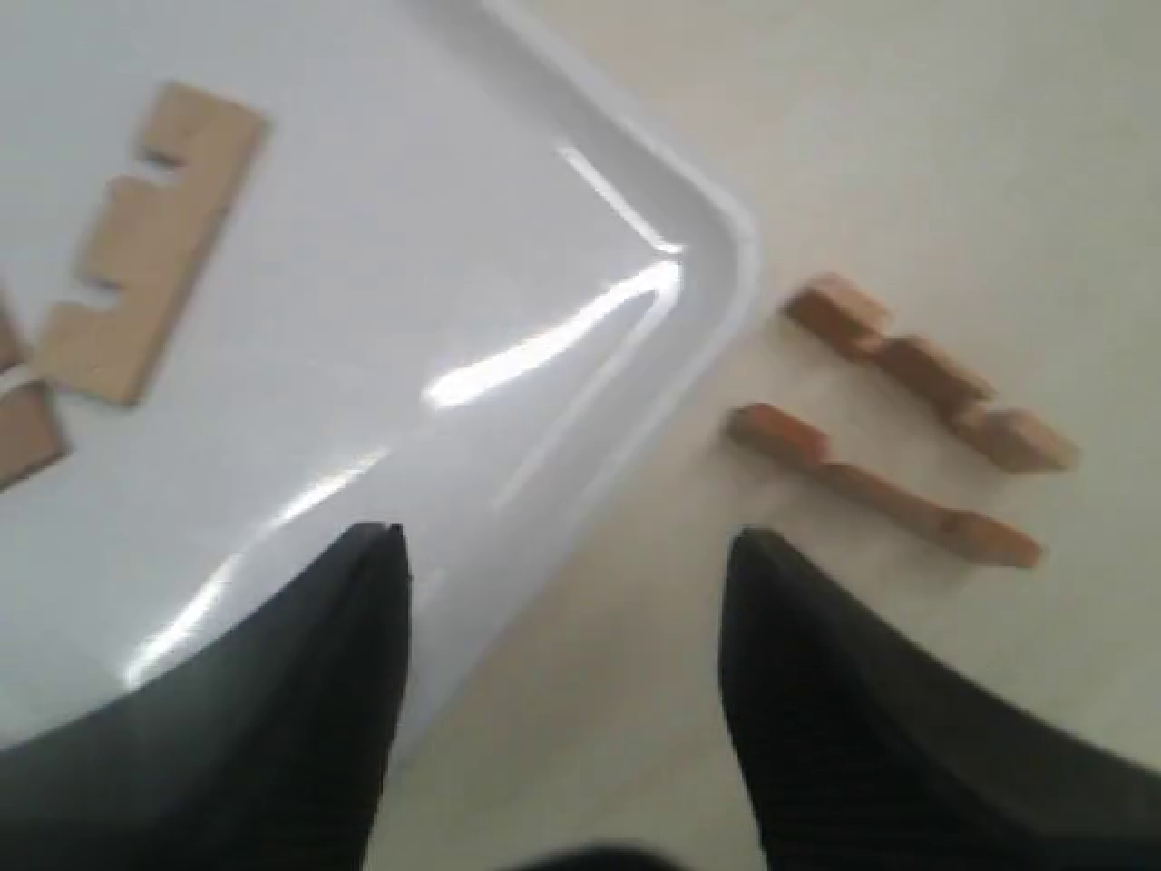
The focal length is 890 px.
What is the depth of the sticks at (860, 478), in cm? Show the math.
Real size ≈ 8.0 cm
Edge pixels: (731, 413), (1033, 565)
Size in the image = √((1033 - 731)² + (565 - 413)²) = 338 px
Depth = focal length × real size / size in the image = 890 × 8.0 / 338 = 21.1 cm
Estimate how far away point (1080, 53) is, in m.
0.25
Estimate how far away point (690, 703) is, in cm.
21.5
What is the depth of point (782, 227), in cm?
23.4
